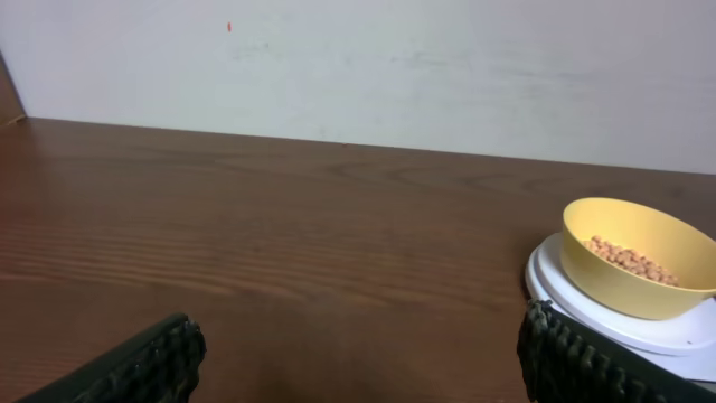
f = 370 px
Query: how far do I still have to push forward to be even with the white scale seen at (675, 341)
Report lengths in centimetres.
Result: Around 12.2 centimetres.
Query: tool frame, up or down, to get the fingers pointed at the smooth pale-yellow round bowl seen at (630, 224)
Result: Down.
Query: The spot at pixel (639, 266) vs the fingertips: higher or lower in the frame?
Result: Higher.
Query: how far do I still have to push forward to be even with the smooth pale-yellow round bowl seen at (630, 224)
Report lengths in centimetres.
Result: Around 22.4 centimetres.
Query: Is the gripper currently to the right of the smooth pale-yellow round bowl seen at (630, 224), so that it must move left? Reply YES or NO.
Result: NO.
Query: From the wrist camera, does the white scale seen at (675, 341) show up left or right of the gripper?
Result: Right.
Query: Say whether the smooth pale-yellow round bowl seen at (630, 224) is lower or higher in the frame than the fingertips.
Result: Higher.
